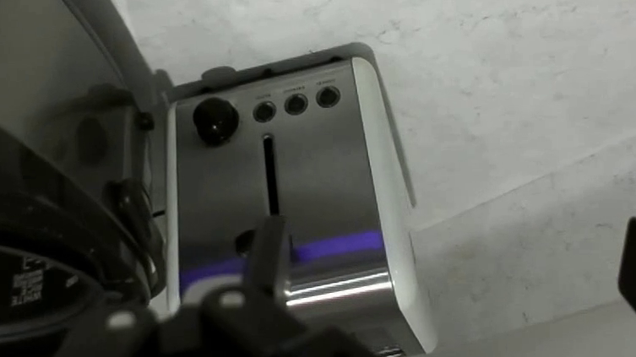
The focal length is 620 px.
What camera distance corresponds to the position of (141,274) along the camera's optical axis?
0.381 meters

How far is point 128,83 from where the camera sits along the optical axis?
44.1cm

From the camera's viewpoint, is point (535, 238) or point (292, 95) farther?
point (535, 238)

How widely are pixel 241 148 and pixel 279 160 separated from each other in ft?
0.093

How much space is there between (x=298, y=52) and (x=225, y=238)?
148 mm

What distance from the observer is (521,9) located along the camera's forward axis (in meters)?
0.433

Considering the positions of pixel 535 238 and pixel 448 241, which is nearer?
pixel 535 238

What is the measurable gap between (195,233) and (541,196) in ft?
1.472

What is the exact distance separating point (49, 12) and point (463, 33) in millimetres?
281

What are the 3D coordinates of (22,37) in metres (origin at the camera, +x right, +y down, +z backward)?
(-0.128, -0.061, -0.272)

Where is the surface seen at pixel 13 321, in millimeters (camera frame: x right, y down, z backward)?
(-199, 94, -416)

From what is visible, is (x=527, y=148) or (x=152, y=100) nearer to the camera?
(x=152, y=100)

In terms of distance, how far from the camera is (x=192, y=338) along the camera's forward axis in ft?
0.370

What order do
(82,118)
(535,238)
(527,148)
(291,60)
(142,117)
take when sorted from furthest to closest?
(535,238) > (527,148) > (291,60) > (142,117) > (82,118)

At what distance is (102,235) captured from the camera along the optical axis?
326 millimetres

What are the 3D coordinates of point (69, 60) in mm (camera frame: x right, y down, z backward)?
(-123, -59, -312)

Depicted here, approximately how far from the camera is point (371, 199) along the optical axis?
0.375 metres

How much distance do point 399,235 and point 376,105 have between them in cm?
9.2

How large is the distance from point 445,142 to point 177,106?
0.904 ft

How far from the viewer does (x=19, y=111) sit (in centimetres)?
25.8

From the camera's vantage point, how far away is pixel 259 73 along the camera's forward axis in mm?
463

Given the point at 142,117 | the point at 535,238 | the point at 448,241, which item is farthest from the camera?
the point at 448,241

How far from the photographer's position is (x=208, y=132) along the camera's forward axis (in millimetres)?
414
